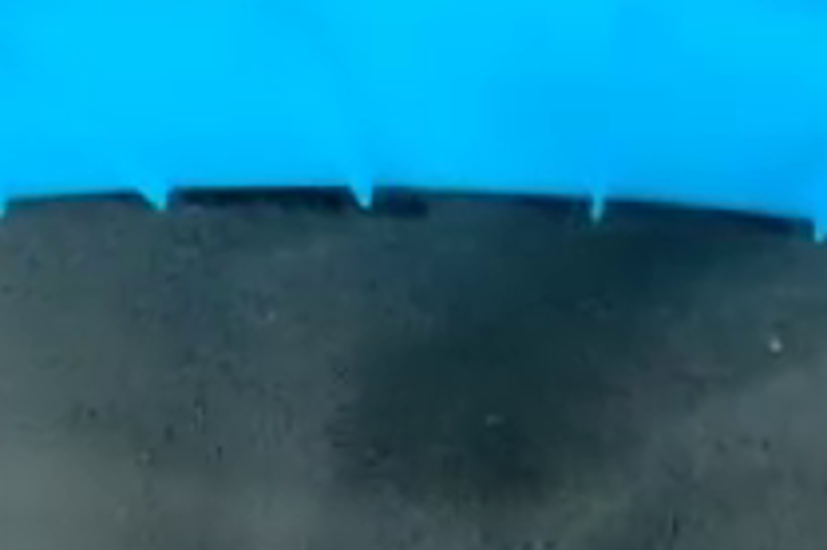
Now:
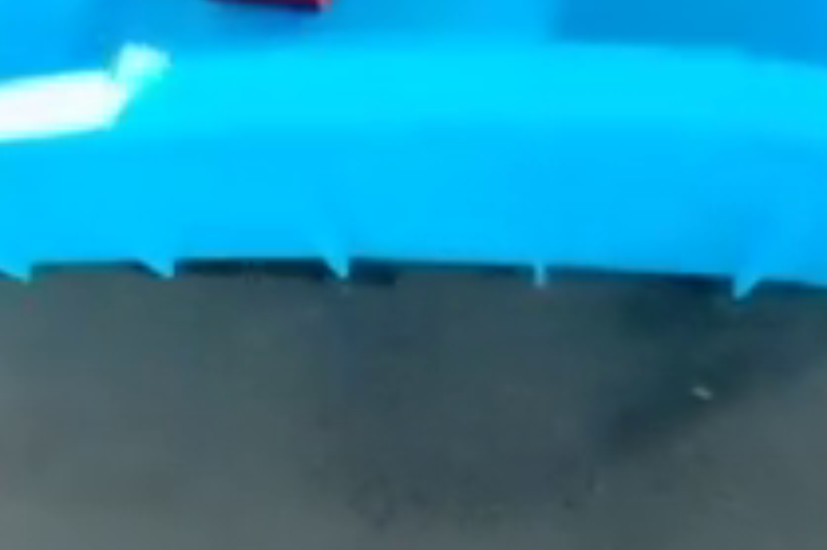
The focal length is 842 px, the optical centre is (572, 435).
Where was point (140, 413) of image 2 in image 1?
[129, 361]
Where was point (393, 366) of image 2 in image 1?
[422, 308]
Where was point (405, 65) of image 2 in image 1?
out of view
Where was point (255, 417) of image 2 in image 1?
[260, 365]
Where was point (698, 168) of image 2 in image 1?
[808, 59]
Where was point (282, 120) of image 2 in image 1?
out of view
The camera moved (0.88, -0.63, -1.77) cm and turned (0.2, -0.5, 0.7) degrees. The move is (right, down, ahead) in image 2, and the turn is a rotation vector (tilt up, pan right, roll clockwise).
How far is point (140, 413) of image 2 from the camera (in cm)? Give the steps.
Match in image 1: (129, 361)
Lens distortion: too large to triangulate
Depth ≈ 13.8 cm
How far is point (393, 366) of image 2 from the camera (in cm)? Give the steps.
Match in image 1: (422, 308)
Lens distortion: small
Corrected for the turn = (422, 308) rotated by (-0.2, 0.5, -0.7) degrees = (428, 313)
Parallax in y = 313 - 366 = -53 px
Pixels from centre = 313 - 435 = -122 px
Depth = (focal length × move down - pixels from centre × move ahead) / parallax = (842 × (-0.63) - (-122) × (-1.77)) / (-53) = (-530.46 - 215.94) / (-53) = -746.4 / (-53) = 14.1 cm
